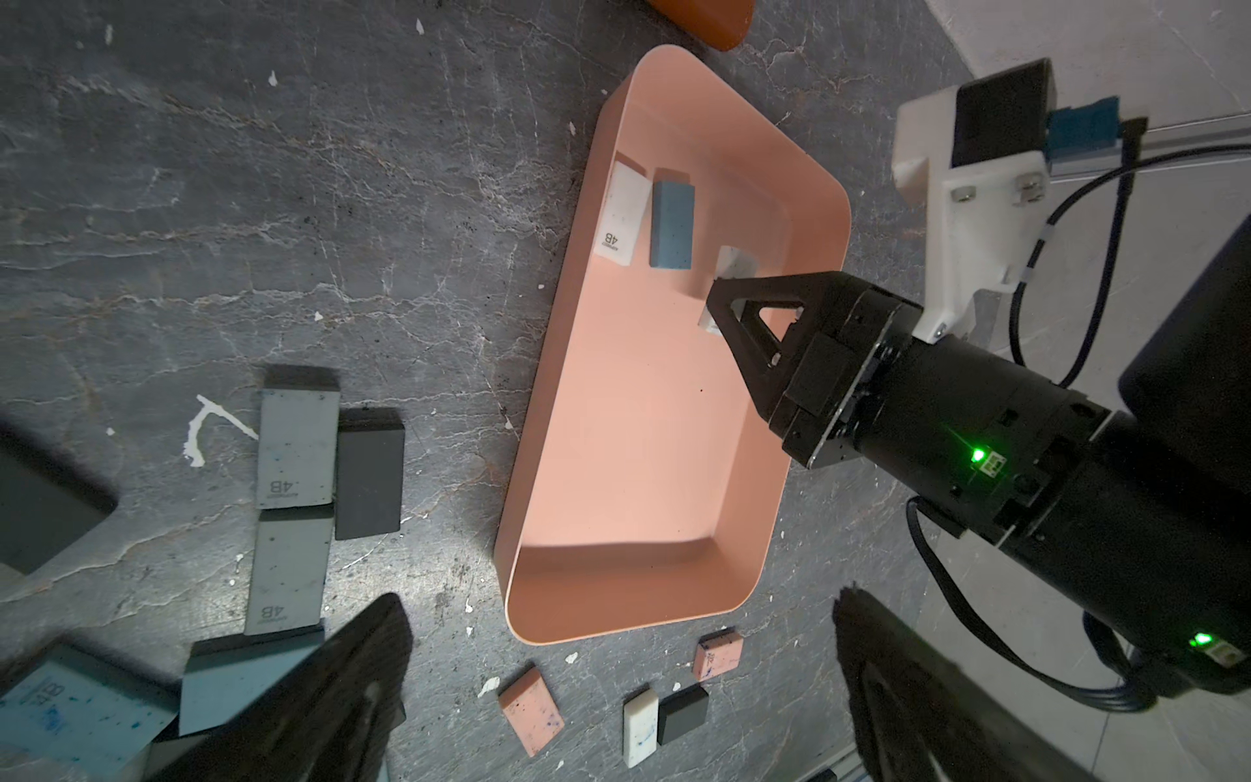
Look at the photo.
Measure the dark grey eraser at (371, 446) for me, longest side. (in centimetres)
~4.6cm.
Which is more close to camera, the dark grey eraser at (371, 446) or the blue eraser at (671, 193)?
The dark grey eraser.
